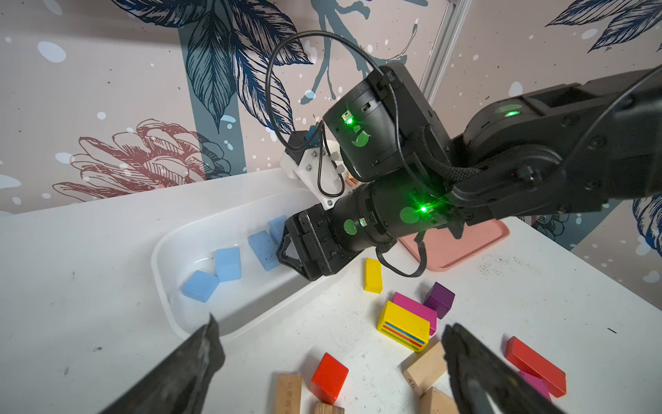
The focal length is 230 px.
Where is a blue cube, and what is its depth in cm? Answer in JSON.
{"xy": [198, 288], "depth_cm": 29.2}
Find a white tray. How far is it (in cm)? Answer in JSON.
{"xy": [249, 302], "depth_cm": 30.5}
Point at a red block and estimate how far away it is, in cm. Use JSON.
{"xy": [522, 357], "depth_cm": 29.7}
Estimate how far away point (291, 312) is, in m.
0.305
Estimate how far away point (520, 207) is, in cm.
13.6
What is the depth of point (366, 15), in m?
0.523
